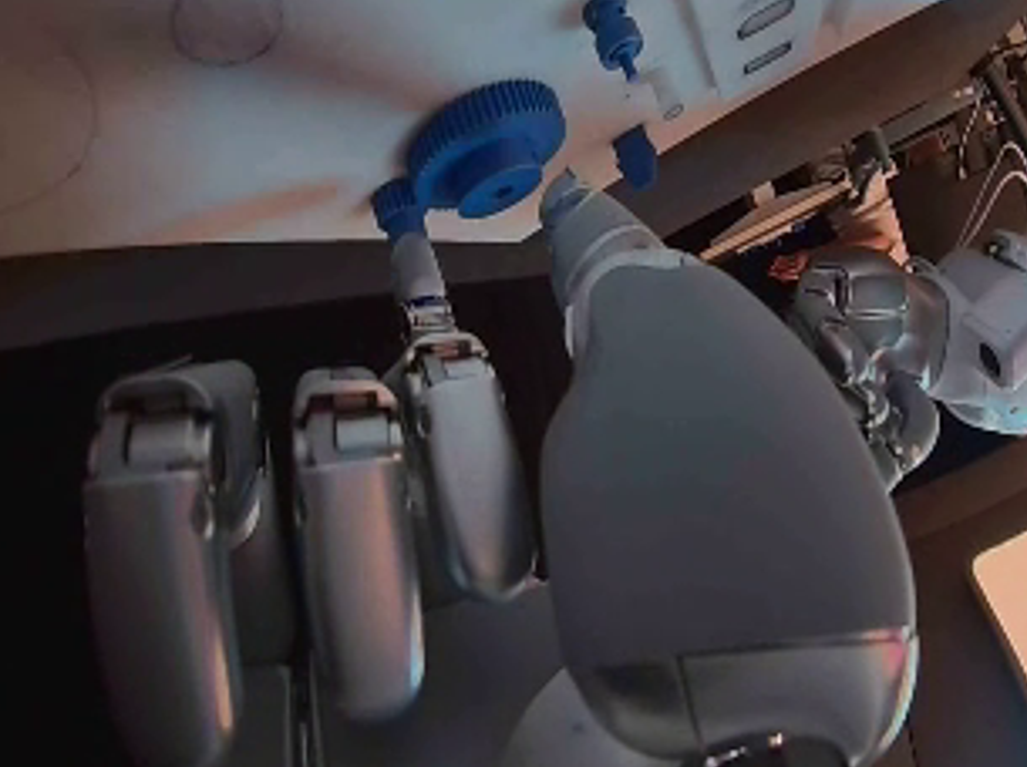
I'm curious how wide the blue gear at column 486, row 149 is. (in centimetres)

5.6 centimetres

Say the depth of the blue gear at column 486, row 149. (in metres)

0.146 metres

